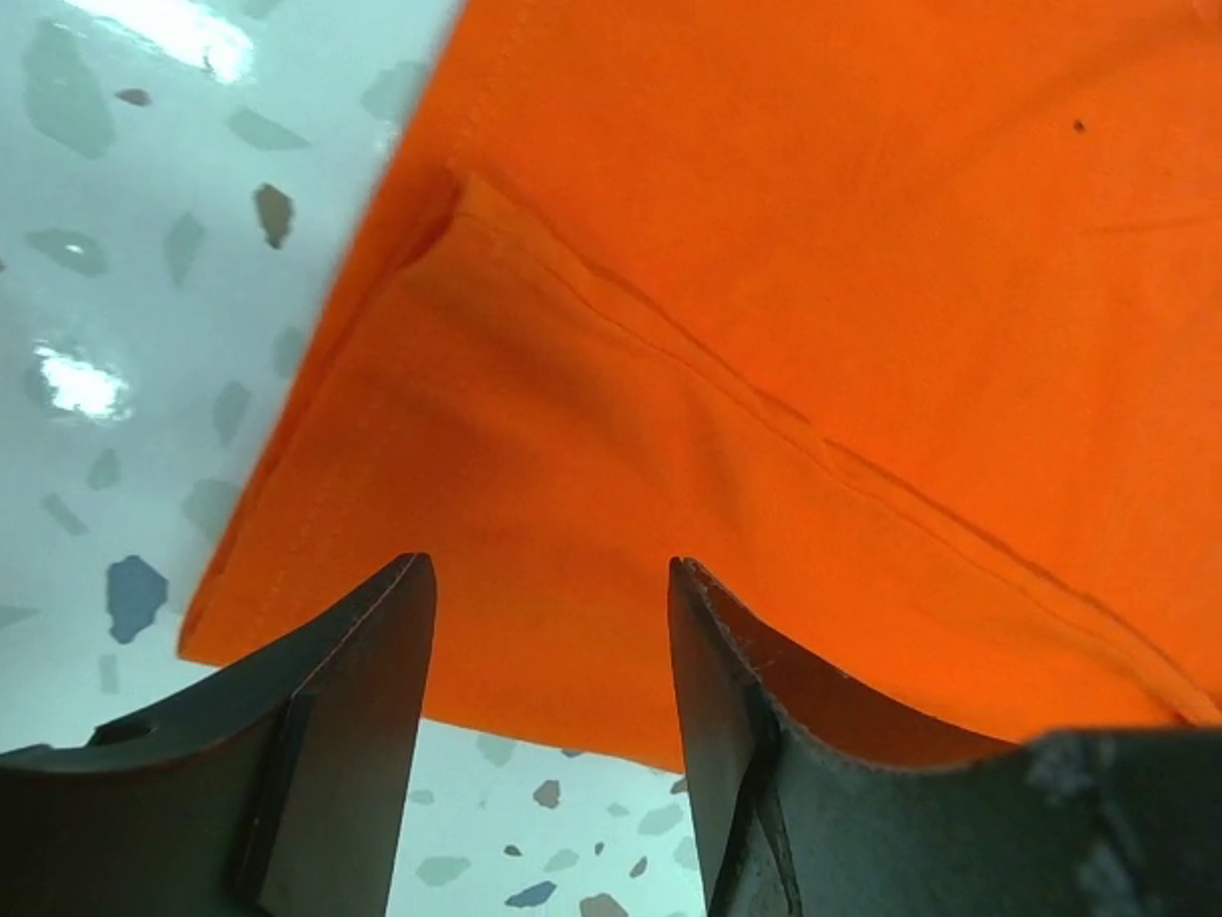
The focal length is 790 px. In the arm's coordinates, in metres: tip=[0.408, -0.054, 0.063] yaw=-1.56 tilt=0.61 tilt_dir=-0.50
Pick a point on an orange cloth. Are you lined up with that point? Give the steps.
Orange cloth: pixel (808, 282)
Spot straight below the gripper: (490, 478)
Error right in the picture ≈ 0.086 m
Error up in the picture ≈ 0.044 m
Picture right, in the arm's axes = (cos(yaw), sin(yaw)) = (cos(-1.56), sin(-1.56)) = (0.011, -1.000)
Picture up, in the arm's axes = (-sin(yaw), cos(yaw)) = (1.000, 0.011)
Move = error right × picture right + error up × picture up = 0.086 × (0.011, -1.000) + 0.044 × (1.000, 0.011) = (0.045, -0.086) m
Target = tip + move = (0.408, -0.054) + (0.045, -0.086) = (0.453, -0.140) m
Distance to move = √(0.045² + (-0.086)²) = 0.097 m
Lined up (within 0.02 m)? 0.097 ≥ 0.02, so no
